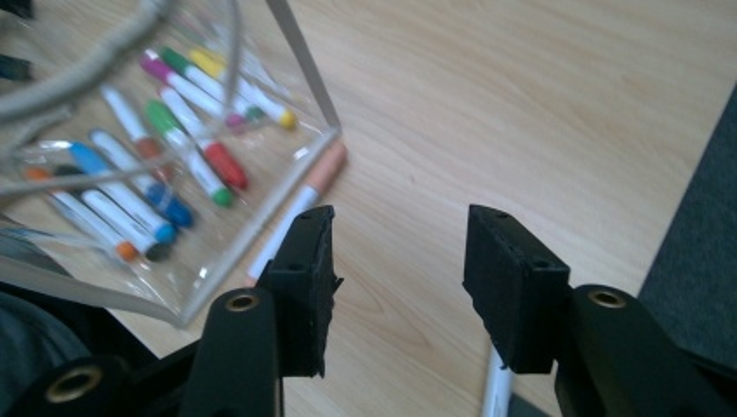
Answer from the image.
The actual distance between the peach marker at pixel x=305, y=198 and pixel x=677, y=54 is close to 35.8 centimeters.
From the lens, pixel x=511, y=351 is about 7.6 centimeters away.
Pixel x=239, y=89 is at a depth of 33.8 centimeters.
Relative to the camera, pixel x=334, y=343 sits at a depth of 26.5 centimeters.
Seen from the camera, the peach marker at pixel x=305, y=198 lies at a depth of 29.4 centimeters.
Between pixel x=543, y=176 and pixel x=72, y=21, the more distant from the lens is pixel x=72, y=21.
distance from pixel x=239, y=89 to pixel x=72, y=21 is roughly 23.9 centimeters
